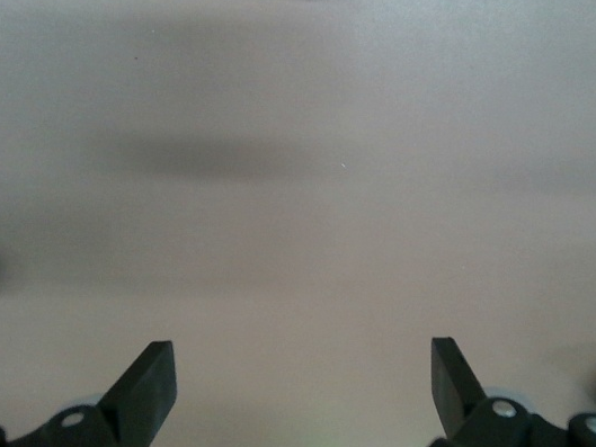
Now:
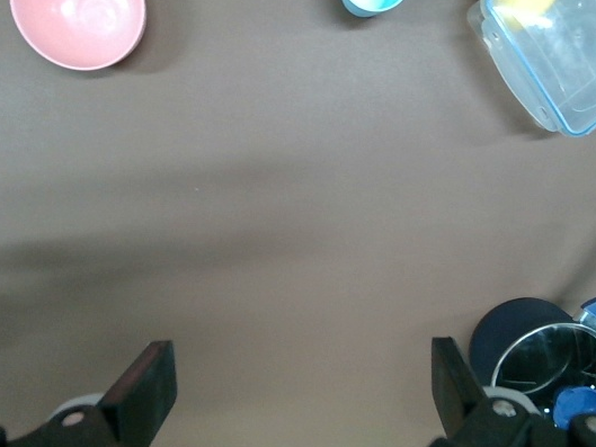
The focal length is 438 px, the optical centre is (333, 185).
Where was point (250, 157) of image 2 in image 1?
[421, 133]
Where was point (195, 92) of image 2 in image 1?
[368, 36]
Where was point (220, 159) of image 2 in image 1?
[381, 130]
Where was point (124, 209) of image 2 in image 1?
[246, 177]
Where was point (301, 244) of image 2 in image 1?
[454, 245]
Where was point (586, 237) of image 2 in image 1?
out of view
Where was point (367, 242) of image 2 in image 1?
[532, 252]
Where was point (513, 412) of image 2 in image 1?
on the gripper
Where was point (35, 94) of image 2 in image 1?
[146, 5]
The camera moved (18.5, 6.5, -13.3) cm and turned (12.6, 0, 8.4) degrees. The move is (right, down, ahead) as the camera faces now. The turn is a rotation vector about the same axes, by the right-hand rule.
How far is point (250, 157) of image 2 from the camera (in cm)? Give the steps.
Same point in image 1: (421, 133)
Lens distortion: small
With the camera's turn undone = (421, 133) rotated by (-12.6, 0, -8.4) degrees = (419, 217)
Disparity in x = 419 - 250 = 169 px
Pixels from centre = 419 - 333 = 86 px
Depth = (focal length * move right - pixels from centre * move ahead) / disparity = (438 * 18.5 - 86 * (-13.3)) / 169 = (8103 - (-1143.8)) / 169 = 9246.8 / 169 = 54.7 cm
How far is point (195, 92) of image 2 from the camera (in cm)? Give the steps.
Same point in image 1: (368, 36)
Lens distortion: small
With the camera's turn undone = (368, 36) rotated by (-12.6, 0, -8.4) degrees = (352, 134)
Disparity in x = 352 - 195 = 157 px
Pixels from centre = 352 - 333 = 19 px
Depth = (focal length * move right - pixels from centre * move ahead) / disparity = (438 * 18.5 - 19 * (-13.3)) / 157 = (8103 - (-252.7)) / 157 = 8355.7 / 157 = 53.2 cm
